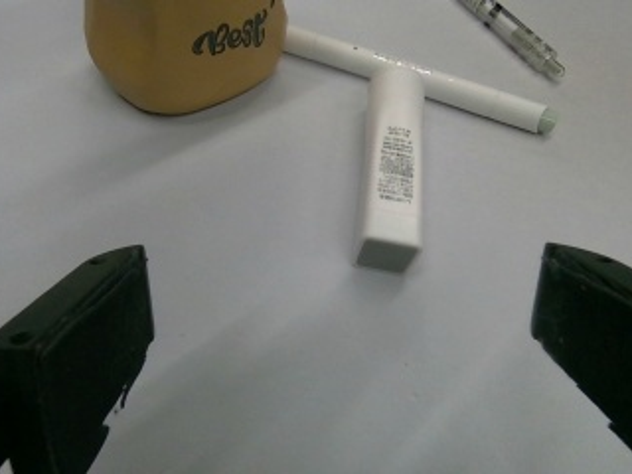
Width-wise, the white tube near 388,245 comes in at 20 mm.
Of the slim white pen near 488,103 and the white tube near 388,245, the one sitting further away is the slim white pen.
